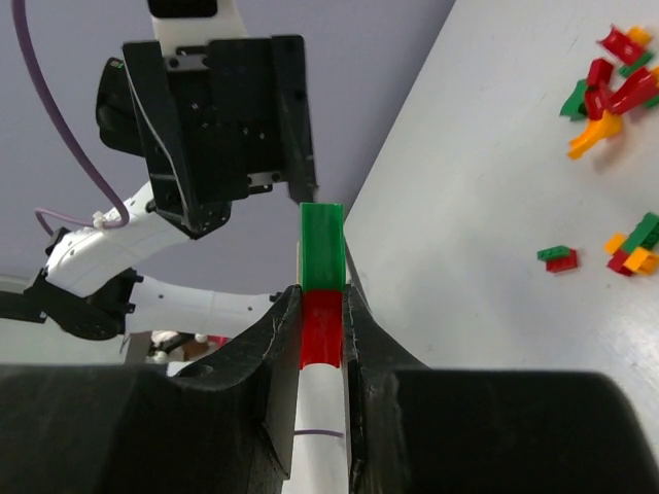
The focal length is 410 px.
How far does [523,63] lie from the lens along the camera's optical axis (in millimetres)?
454

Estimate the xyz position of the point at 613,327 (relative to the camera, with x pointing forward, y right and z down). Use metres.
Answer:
(0.300, 0.206, 0.062)

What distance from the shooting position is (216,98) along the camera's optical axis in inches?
9.73

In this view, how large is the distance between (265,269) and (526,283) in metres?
0.649

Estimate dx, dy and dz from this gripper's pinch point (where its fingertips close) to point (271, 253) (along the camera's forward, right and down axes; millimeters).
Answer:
(762, -144, 1)

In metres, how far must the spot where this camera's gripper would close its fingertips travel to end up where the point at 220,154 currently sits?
0.148

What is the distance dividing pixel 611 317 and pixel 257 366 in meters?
0.320

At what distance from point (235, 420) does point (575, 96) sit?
0.416 meters

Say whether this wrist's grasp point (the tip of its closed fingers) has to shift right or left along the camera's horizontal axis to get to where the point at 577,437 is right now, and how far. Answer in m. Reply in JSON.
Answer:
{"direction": "right", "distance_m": 0.024}

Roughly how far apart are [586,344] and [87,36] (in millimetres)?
750

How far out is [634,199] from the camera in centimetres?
30.7

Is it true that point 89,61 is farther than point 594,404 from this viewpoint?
Yes

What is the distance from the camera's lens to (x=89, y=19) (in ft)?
1.932

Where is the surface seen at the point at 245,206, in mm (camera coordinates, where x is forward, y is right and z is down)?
(830, -189, -79)

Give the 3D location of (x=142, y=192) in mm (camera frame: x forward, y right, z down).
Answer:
(414, -201, -54)

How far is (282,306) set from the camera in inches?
4.72

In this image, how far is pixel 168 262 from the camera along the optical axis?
87.1 cm

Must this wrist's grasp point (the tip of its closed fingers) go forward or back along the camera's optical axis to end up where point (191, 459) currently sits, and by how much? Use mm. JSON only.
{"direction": "back", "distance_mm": 114}

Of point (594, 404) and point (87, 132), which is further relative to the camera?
point (87, 132)

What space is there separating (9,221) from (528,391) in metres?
0.963

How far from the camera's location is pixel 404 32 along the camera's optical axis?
0.685m

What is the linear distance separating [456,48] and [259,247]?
547 millimetres

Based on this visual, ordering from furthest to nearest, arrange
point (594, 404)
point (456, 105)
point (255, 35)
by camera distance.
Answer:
point (255, 35) → point (456, 105) → point (594, 404)

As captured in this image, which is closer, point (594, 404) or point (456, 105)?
point (594, 404)

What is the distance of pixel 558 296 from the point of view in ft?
1.141

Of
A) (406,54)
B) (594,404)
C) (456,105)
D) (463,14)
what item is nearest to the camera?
(594,404)

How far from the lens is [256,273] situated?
934mm
